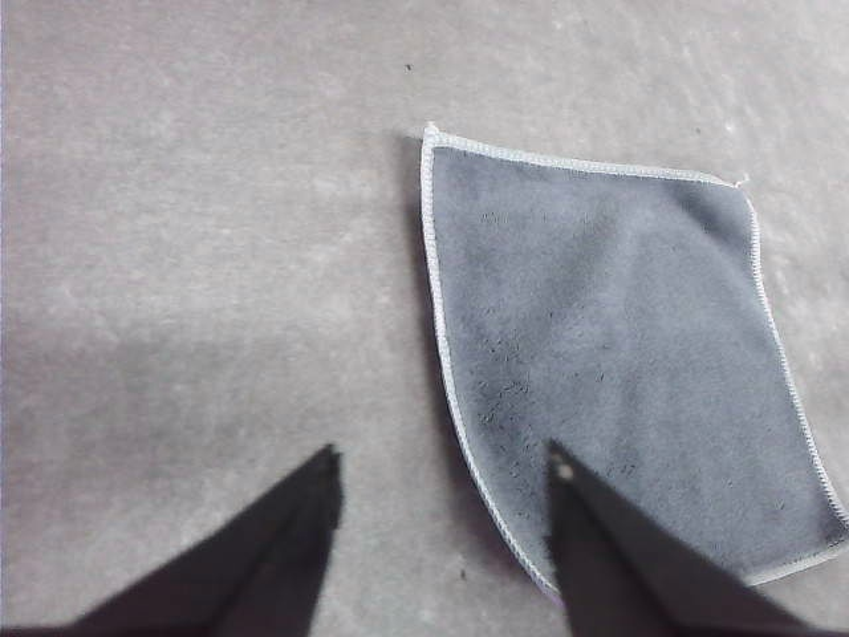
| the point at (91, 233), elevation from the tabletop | 0.0 cm |
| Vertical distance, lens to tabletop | 22.4 cm |
